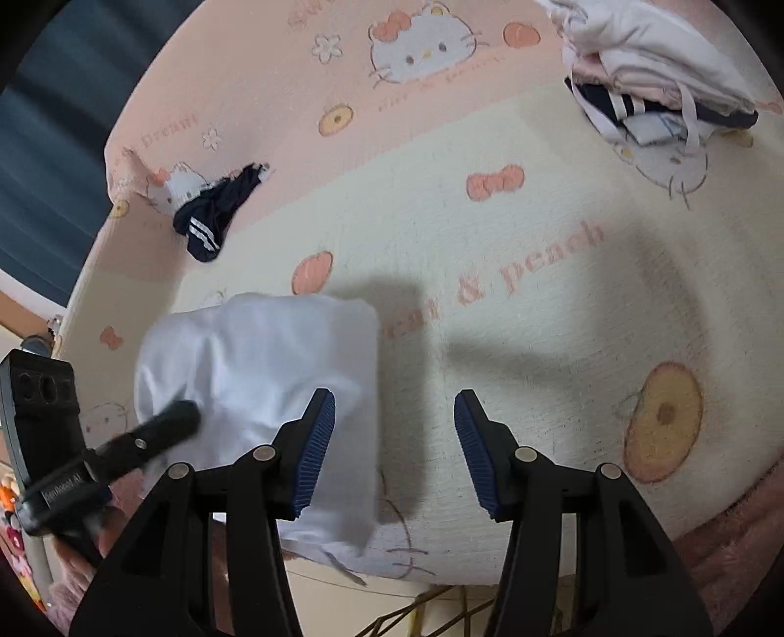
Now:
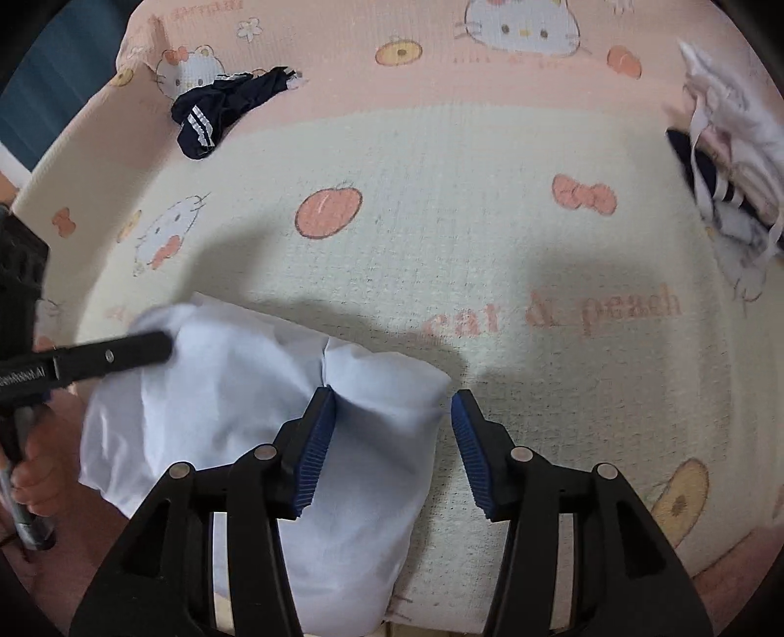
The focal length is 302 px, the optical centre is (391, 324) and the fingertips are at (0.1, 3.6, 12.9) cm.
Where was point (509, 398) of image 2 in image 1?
[459, 365]
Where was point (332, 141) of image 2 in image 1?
[304, 218]
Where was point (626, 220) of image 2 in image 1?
[535, 185]
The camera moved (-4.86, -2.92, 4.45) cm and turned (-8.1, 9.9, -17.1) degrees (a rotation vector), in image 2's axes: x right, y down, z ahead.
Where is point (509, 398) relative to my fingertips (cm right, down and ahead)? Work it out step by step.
Same point in image 1: (459, 365)
Lens distortion: small
Corrected for the turn = (459, 365) rotated by (8.1, -9.9, 17.1) degrees = (398, 332)
Parallax in x = 398 - 509 = -111 px
Pixels from centre = 398 - 391 = 7 px
Depth = (focal length * move right - pixels from centre * move ahead) / parallax = (302 * (-4.86) - 7 * 4.45) / (-111) = (-1467.72 - 31.15) / (-111) = -1498.87 / (-111) = 13.5 cm
Right of the camera ≈ 5.7 cm
Down from the camera ≈ 3.6 cm
From the fingertips = (right, down, depth) - fingertips = (5.7, 3.6, 13.5) - (0.1, 3.6, 12.9) = (5.6, 0.0, 0.6) cm
Between the fingers? no
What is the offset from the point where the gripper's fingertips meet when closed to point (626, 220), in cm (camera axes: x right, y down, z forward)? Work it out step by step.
Same point in image 1: (535, 185)
Lens distortion: too large to triangulate
Depth by eye ≈ 13.9 cm
Right of the camera ≈ 14.8 cm
Down from the camera ≈ -6.5 cm
From the fingertips = (right, down, depth) - fingertips = (14.8, -6.5, 13.9) - (0.1, 3.6, 12.9) = (14.7, -10.1, 1.0) cm
Between the fingers? no
